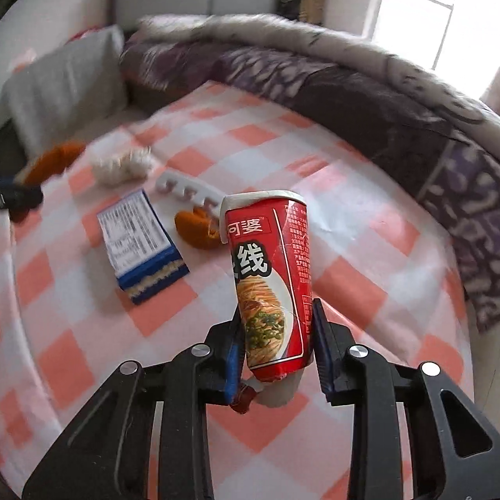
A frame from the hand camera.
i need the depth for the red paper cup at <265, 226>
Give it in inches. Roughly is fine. roughly 4 inches
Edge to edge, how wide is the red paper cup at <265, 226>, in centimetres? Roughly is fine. roughly 3 centimetres
